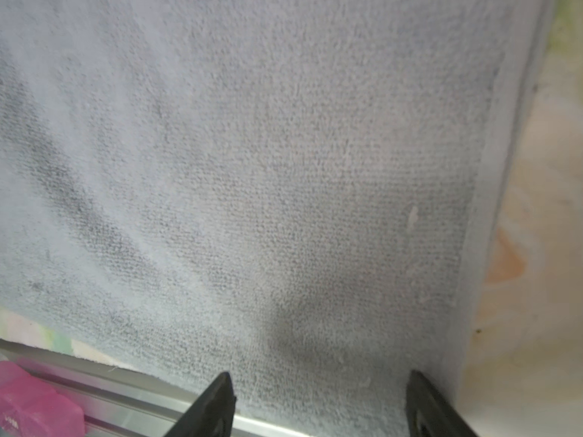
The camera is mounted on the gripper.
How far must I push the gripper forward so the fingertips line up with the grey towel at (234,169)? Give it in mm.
40 millimeters in the pointing direction.
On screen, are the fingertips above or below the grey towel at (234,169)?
The fingertips appear below the grey towel at (234,169) in the image.
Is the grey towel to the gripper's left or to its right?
Confirmed: left.
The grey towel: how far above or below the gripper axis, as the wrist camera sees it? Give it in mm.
Go 66 millimeters up.
